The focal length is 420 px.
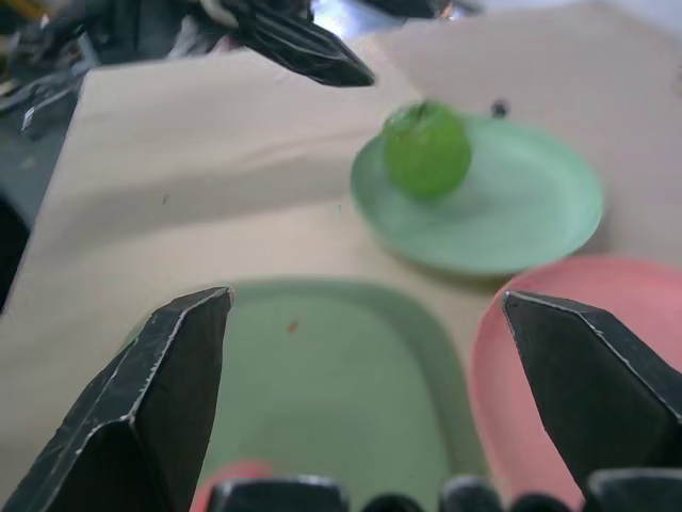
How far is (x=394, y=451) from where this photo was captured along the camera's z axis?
21.1 centimetres

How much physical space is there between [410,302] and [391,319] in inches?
0.75

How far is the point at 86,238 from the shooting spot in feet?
1.105

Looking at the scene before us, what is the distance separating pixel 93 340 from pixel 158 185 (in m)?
0.168

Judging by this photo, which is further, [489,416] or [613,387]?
[489,416]

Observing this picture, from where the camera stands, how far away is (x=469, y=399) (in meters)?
0.228

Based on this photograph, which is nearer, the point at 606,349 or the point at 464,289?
the point at 606,349

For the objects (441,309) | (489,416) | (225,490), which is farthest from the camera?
(441,309)

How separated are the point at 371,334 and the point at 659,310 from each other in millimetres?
179

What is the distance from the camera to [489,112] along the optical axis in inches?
17.91

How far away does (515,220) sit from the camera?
12.95 inches

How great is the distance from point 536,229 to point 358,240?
0.135 metres

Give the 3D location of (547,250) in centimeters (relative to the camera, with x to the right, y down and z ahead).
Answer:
(14.8, -0.4, 29.4)

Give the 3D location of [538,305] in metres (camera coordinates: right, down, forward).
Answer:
(0.042, 0.010, 0.087)

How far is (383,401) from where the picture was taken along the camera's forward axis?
230 millimetres

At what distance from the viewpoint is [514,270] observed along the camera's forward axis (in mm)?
274

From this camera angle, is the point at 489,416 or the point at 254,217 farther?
the point at 254,217

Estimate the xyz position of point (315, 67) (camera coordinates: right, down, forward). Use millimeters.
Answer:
(-12, -107, 239)

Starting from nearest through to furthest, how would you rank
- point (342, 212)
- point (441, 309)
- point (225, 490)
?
point (225, 490), point (441, 309), point (342, 212)

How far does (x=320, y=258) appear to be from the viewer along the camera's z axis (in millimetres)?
310

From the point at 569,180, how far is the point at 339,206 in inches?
7.53

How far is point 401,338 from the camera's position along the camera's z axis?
25.6 cm

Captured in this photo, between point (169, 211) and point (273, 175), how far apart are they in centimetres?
9.7
